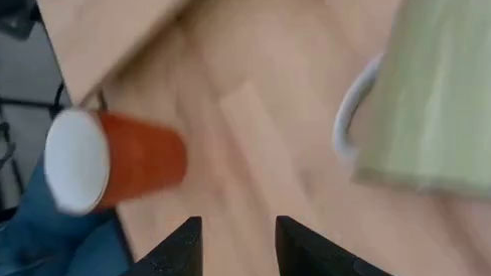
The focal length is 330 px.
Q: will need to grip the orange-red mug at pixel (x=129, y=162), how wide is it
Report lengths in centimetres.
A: around 8.2 centimetres
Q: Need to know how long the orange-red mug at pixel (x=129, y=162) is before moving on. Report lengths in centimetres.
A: around 13.9 centimetres
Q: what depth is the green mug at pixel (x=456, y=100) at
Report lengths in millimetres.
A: around 163 millimetres
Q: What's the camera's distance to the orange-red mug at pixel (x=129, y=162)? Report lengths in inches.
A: around 11.0 inches
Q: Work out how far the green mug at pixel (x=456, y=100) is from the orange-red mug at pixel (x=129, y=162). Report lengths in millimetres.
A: around 227 millimetres
